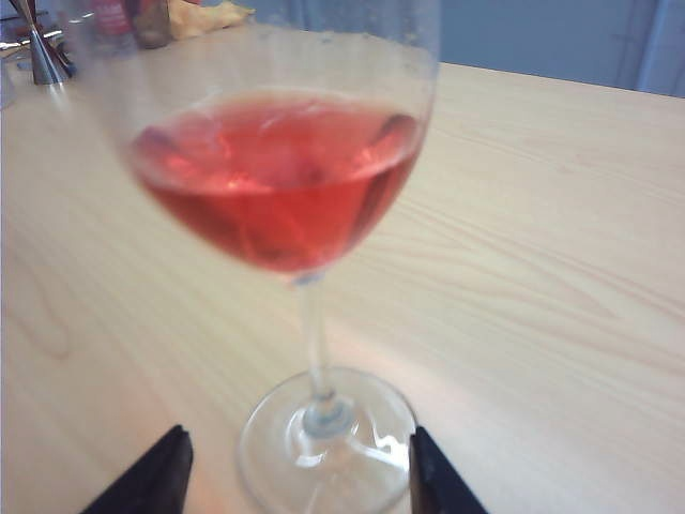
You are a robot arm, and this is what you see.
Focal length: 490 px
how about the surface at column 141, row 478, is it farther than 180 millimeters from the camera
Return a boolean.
False
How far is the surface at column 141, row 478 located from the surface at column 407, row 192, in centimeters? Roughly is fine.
31 centimeters.
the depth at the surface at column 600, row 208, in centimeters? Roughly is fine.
33 centimeters.
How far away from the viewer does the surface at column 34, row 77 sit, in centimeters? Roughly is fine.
71 centimeters.
